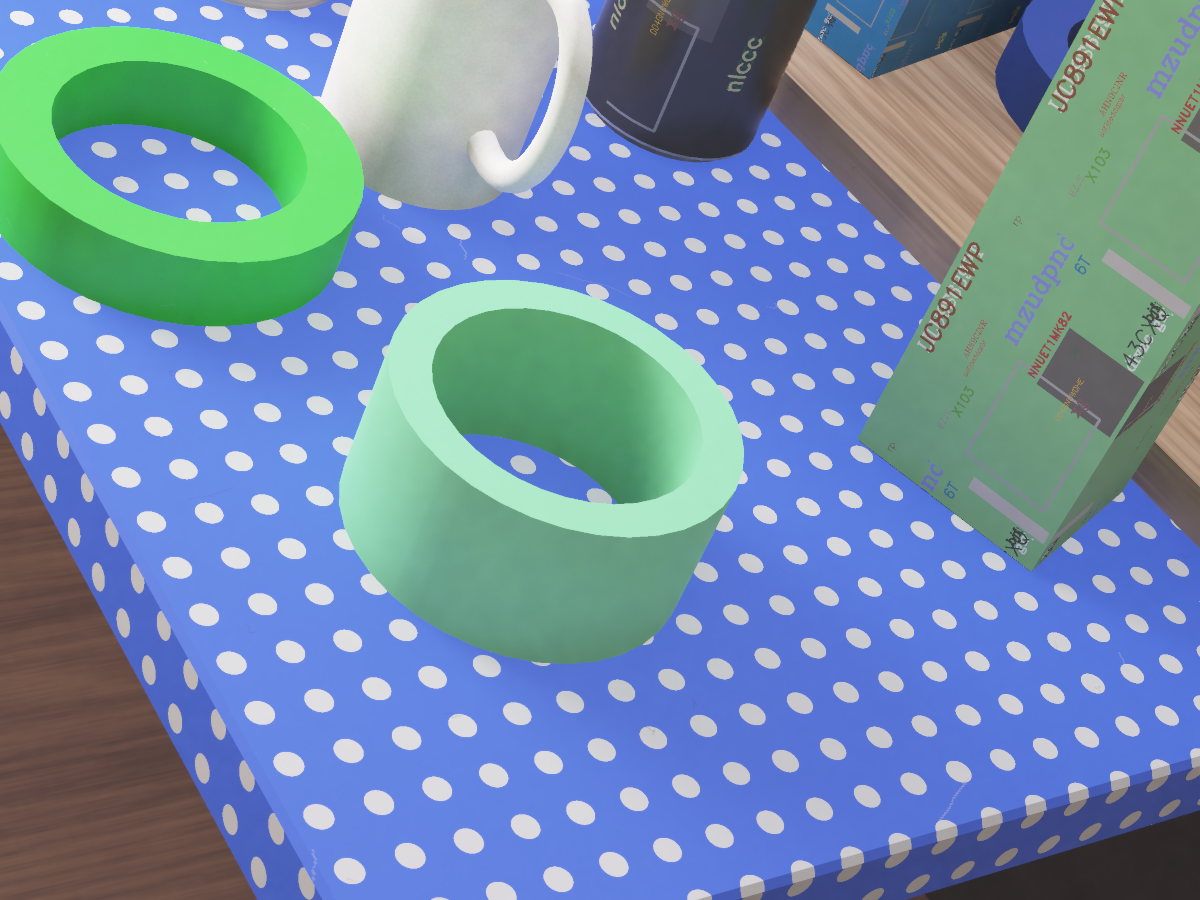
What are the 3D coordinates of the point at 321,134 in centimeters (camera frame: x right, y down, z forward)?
(-8.4, -9.5, 77.8)

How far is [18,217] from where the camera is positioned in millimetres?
722

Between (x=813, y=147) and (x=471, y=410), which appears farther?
(x=813, y=147)

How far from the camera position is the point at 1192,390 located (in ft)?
2.798

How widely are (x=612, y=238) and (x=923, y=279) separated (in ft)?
0.381

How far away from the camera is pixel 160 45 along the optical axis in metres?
0.784

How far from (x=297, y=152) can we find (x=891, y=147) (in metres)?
0.233

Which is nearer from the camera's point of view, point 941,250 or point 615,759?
point 615,759

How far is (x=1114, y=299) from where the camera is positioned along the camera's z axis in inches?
28.58

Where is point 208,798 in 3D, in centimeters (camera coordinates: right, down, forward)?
(-9.7, 8.6, 63.9)

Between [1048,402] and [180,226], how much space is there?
25.5cm

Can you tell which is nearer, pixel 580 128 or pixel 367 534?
pixel 367 534

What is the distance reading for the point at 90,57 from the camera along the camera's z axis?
0.767m

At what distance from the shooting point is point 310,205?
0.750 metres

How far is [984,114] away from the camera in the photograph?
0.944 meters

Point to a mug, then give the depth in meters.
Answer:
[458,94], 0.783 meters

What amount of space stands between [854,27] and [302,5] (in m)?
0.202

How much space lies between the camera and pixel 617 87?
0.869 meters
